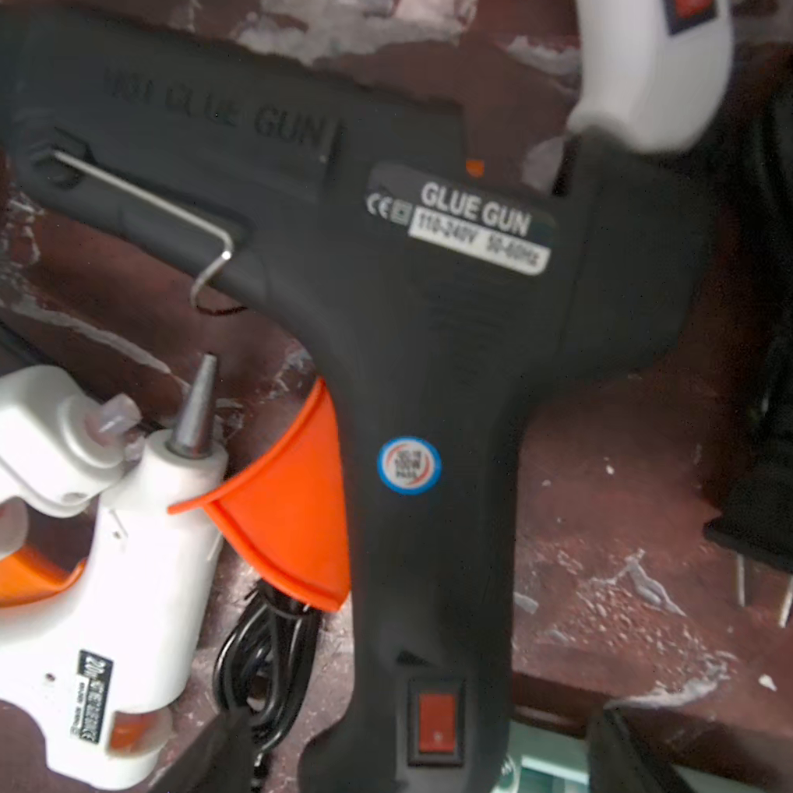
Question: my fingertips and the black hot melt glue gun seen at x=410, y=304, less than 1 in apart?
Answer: No

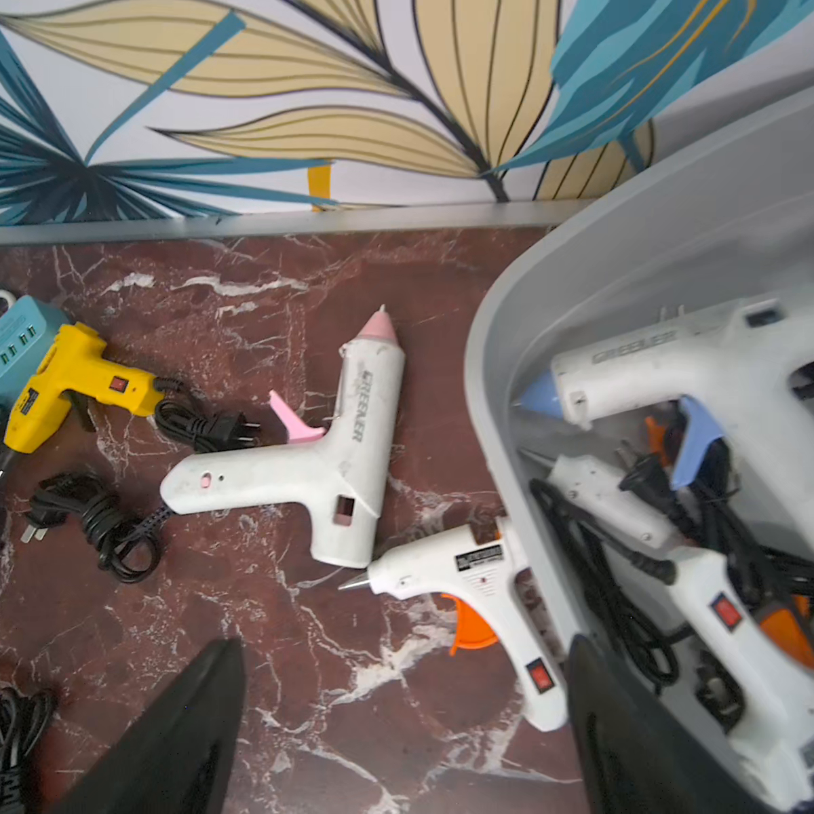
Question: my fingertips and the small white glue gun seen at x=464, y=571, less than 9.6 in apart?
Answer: Yes

